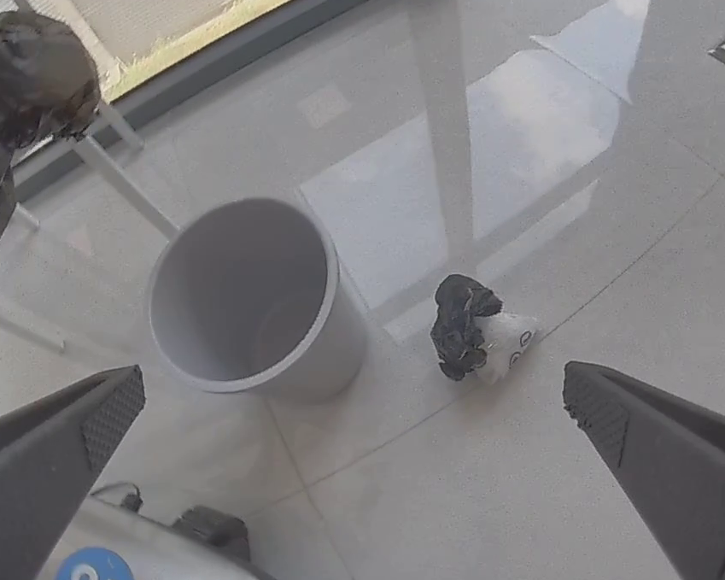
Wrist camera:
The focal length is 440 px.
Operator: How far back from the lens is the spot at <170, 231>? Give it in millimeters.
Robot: Around 734 millimeters.
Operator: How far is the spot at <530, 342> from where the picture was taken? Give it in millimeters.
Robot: Around 607 millimeters.
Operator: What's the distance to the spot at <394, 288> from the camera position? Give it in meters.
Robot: Around 0.68 meters.
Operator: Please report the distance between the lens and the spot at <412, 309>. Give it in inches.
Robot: Around 26 inches.
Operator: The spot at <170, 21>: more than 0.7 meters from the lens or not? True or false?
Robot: True.
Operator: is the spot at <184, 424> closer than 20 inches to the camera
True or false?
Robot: False.
